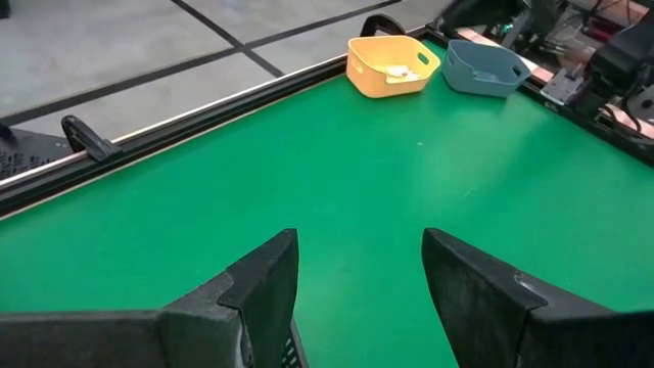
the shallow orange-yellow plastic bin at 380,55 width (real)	171 mm
